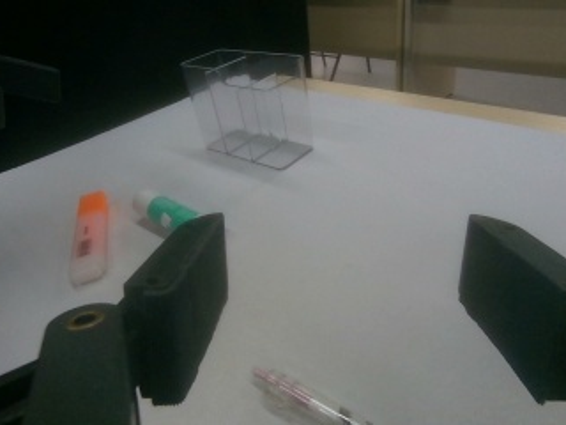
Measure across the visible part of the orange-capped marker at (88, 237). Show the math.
Real size ≈ 2.8 cm
Endpoints: (74, 236), (109, 240)
Size in pixels = √((109 - 74)² + (240 - 236)²) = 35 px
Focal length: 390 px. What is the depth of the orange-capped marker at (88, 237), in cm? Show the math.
Distance from the camera = focal length × real size / size in pixels = 390 × 2.8 / 35 = 31.2 cm
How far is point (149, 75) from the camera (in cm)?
113.5
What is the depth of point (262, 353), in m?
0.229
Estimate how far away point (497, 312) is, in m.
0.081
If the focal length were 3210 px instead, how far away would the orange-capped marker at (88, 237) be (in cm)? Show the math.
Distance from the camera = focal length × real size / size in pixels = 3210 × 2.8 / 35 = 256.8 cm
